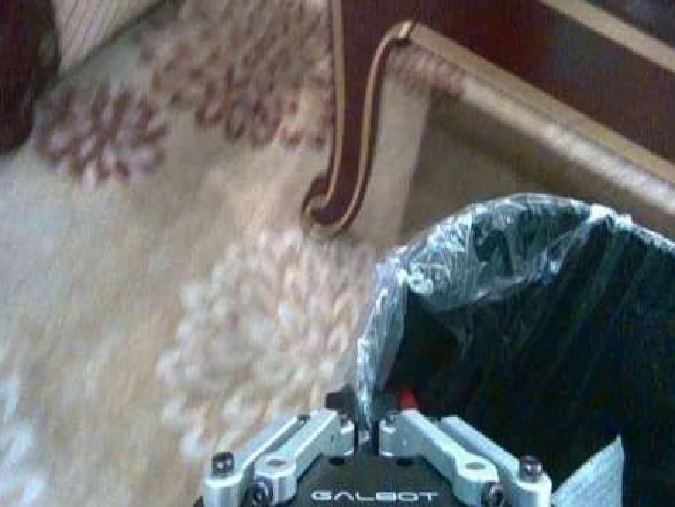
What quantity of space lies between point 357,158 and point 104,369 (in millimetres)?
401

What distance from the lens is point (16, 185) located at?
0.667 m

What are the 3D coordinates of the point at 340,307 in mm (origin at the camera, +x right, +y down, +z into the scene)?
(4, 63, 715)

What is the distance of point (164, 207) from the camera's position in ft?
2.383

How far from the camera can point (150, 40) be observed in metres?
0.949

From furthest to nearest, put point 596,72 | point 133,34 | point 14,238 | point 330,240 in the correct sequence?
point 133,34 → point 330,240 → point 14,238 → point 596,72

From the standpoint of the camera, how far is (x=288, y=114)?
3.119 feet

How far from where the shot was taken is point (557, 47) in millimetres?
537

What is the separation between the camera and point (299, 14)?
1.203 meters

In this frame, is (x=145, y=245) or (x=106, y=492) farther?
(x=145, y=245)

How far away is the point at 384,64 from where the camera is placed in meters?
0.608

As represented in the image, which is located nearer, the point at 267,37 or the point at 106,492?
the point at 106,492

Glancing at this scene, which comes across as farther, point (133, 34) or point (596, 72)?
point (133, 34)

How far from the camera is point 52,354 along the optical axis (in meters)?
0.551

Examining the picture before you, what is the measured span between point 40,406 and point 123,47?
1.971 feet

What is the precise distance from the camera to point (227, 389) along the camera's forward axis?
59.2cm

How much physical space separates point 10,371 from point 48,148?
31.1cm

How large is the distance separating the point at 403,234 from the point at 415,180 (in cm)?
13.6

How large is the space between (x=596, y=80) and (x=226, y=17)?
2.770ft

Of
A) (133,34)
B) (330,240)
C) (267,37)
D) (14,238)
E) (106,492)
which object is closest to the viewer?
(106,492)

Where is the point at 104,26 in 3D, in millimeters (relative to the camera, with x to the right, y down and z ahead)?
(-420, -309, 818)

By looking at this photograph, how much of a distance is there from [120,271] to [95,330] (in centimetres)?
7.9

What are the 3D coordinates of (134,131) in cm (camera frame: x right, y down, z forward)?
(-35.7, -16.1, 79.7)
